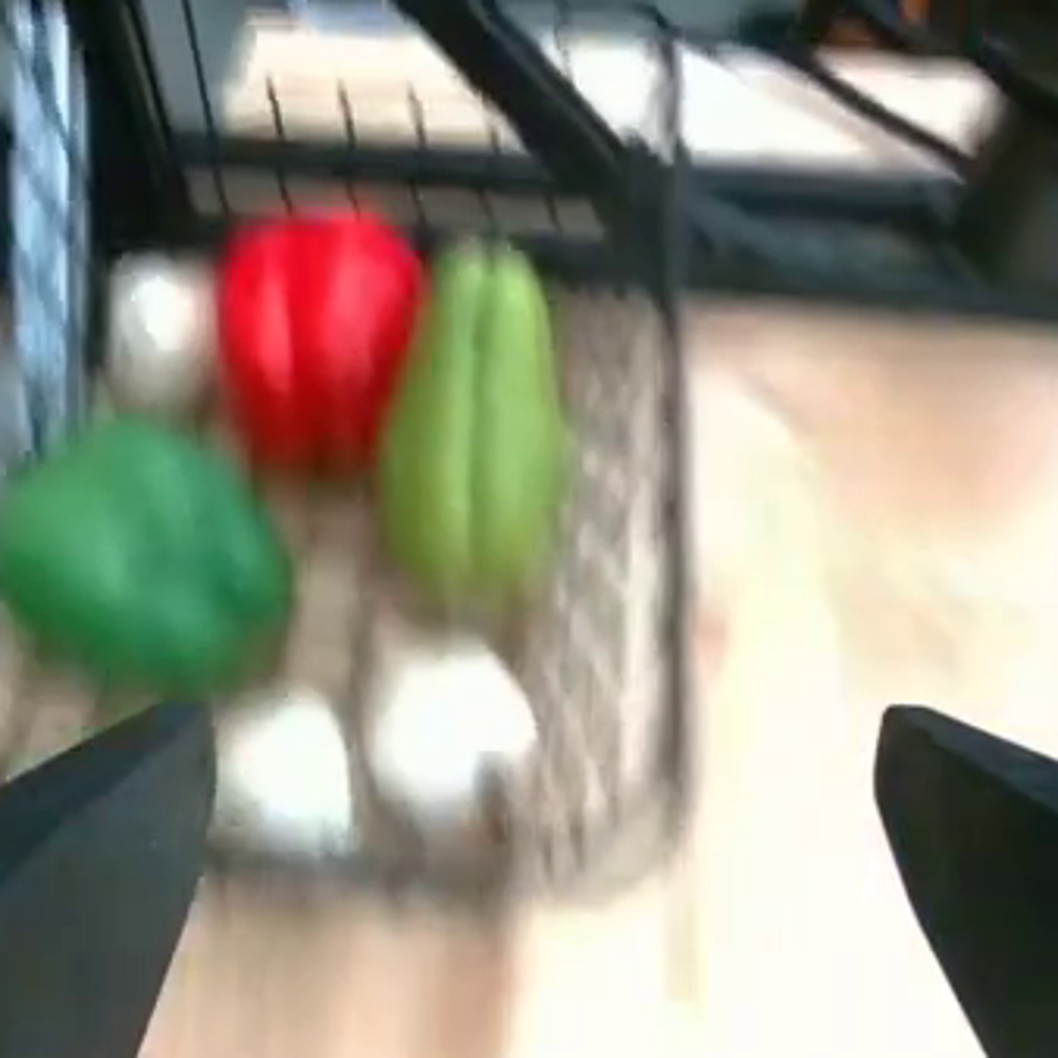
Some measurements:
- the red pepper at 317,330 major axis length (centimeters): 8.6
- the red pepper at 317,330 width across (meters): 0.060
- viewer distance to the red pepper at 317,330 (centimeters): 31.2
